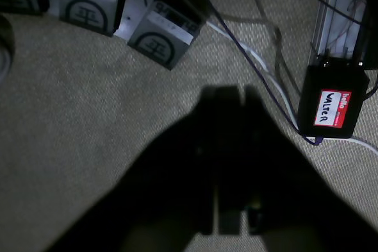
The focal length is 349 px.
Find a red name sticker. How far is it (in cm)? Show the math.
Pixel: (332, 109)
Edges: (328, 126), (336, 90)
Apparent span = sqrt((336 - 328)^2 + (126 - 90)^2) = 37 px
Real span ≈ 6.7 cm
Depth = focal length * real span / apparent span = 349 * 6.7 / 37 = 63.2 cm
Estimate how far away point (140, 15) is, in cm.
58.9
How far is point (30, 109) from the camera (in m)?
0.714
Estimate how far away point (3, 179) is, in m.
0.820
